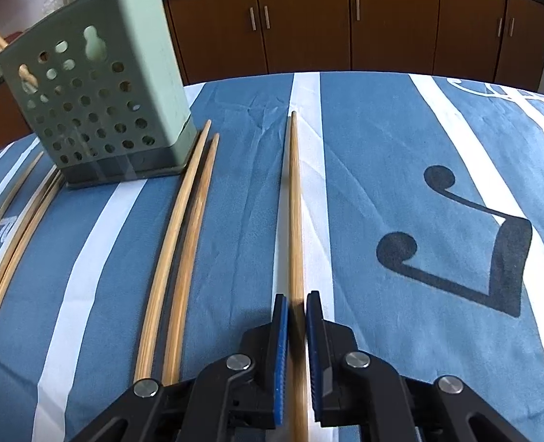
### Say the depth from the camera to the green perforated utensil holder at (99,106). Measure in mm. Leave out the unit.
170

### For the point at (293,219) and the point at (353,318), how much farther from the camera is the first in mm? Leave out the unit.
39

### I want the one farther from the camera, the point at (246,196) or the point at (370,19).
point at (370,19)

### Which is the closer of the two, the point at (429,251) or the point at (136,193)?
point at (429,251)

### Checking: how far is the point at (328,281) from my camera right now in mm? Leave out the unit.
137

